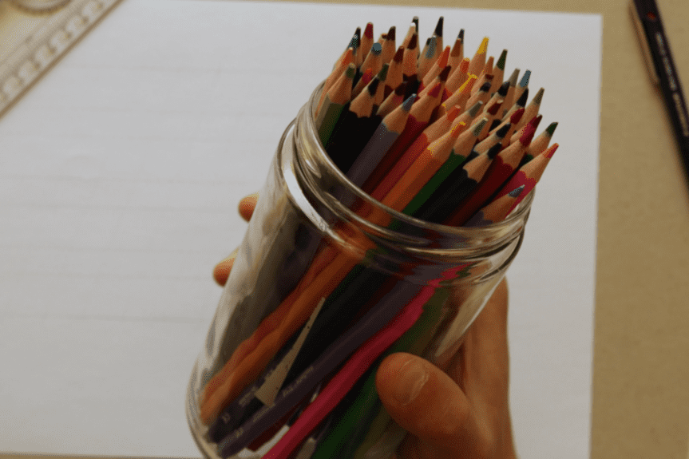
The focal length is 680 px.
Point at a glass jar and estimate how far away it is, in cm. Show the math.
Pixel: (334, 310)
Opposite edges: (209, 457), (529, 195)
Size in the image = sqrt((529 - 209)^2 + (457 - 195)^2) = 414 px
Physical size ≈ 15.0 cm
Depth = focal length * physical size / size in the image = 680 * 15.0 / 414 = 24.6 cm
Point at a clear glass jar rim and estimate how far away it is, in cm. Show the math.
Pixel: (407, 219)
Opposite edges: (296, 132), (513, 235)
Size in the image = sqrt((513 - 296)^2 + (235 - 132)^2) = 240 px
Physical size ≈ 7.9 cm
Depth = focal length * physical size / size in the image = 680 * 7.9 / 240 = 22.4 cm
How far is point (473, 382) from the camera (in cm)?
33.3
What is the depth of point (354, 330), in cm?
24.0
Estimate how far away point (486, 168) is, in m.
0.215
